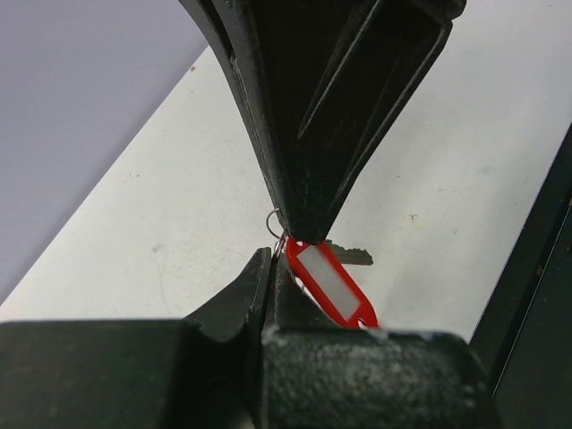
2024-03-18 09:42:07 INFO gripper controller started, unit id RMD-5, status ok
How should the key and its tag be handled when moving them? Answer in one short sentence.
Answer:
Keep a firm grip on the tag or ring so the key doesn't slip and fall.
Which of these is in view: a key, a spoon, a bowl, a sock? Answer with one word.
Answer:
Key
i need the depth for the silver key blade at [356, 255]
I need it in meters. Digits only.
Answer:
0.416
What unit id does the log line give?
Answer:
The unit id is RMD-5.
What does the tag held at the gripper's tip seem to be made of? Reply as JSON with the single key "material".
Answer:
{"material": "plastic"}
